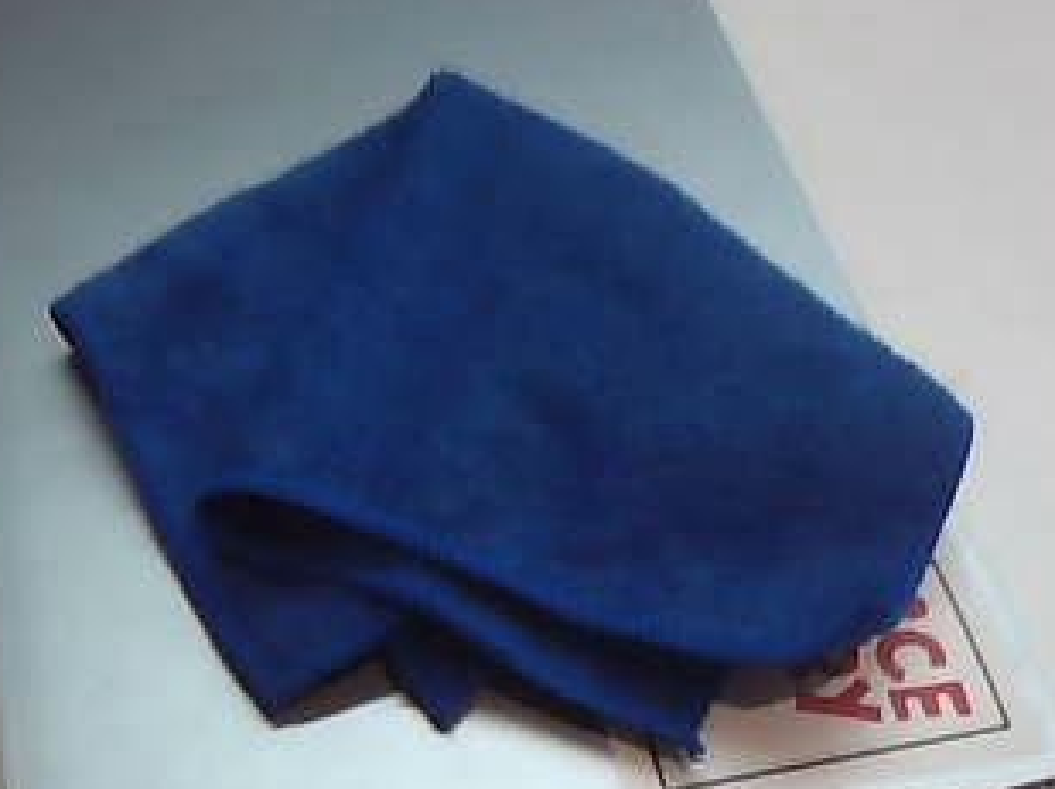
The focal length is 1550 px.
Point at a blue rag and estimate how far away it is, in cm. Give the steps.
Position in the image: (524, 414)
Edges: (202, 624), (792, 280)
Apparent size = sqrt((792 - 202)^2 + (624 - 280)^2) = 683 px
Physical size ≈ 16.0 cm
Distance = focal length * physical size / apparent size = 1550 * 16.0 / 683 = 36.3 cm
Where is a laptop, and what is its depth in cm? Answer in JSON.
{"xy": [124, 691], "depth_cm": 34.8}
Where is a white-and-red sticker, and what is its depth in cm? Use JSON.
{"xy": [906, 684], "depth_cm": 33.8}
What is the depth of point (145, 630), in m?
0.357
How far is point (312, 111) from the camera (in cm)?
44.4
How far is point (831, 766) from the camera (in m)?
0.329
